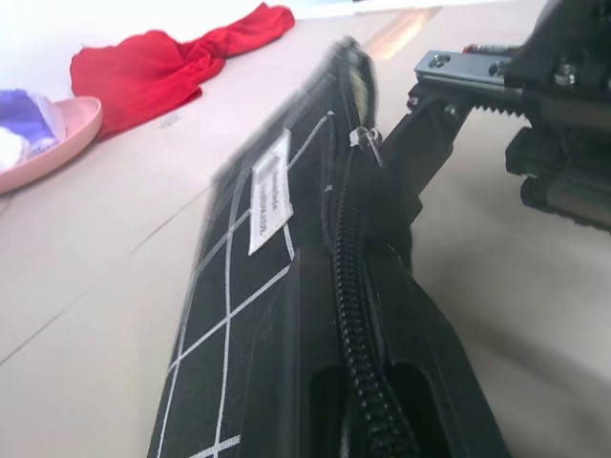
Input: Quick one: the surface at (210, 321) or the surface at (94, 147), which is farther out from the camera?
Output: The surface at (94, 147)
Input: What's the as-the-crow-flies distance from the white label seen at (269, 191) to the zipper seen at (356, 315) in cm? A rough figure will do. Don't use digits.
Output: Nine centimetres
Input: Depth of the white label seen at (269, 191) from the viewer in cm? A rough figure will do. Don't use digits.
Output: Fifteen centimetres
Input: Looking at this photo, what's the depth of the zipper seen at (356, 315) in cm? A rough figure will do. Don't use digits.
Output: Seven centimetres
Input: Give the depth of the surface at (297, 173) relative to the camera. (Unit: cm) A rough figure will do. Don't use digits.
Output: Thirteen centimetres
